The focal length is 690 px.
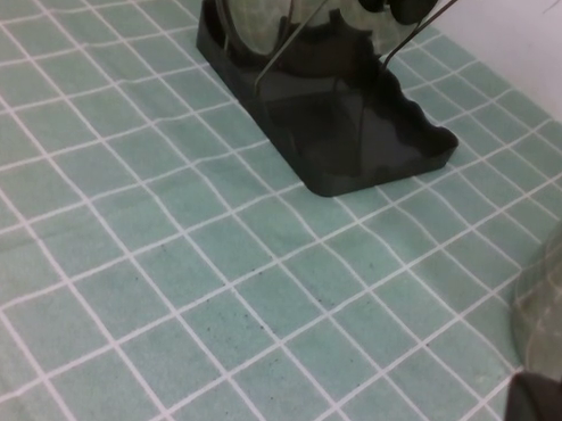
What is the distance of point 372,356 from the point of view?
0.40 meters

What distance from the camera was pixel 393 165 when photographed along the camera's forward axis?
1.687ft

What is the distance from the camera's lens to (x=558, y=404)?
0.331 ft

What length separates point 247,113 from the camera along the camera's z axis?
532mm

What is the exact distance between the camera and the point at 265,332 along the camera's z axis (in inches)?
15.54

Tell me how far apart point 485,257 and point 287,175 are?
0.501ft

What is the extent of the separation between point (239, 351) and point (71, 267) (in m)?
0.11

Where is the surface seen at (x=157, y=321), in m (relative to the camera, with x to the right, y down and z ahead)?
(-0.068, 0.061, 0.380)

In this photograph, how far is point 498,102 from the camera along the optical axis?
0.64 metres

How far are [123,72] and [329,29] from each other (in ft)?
0.51

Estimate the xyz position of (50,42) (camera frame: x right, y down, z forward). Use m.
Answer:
(-0.171, -0.125, 0.523)

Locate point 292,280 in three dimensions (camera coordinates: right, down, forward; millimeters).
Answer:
(7, 44, 428)

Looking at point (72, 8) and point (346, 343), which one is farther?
point (72, 8)

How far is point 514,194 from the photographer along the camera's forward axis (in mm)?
553

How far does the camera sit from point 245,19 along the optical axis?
0.49 m

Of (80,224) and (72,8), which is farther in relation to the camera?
(72,8)

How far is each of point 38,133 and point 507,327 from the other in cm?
33.1

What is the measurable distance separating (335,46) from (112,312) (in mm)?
263

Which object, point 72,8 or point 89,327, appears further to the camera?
point 72,8

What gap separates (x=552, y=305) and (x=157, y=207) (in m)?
0.25

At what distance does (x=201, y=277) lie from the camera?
1.343 feet
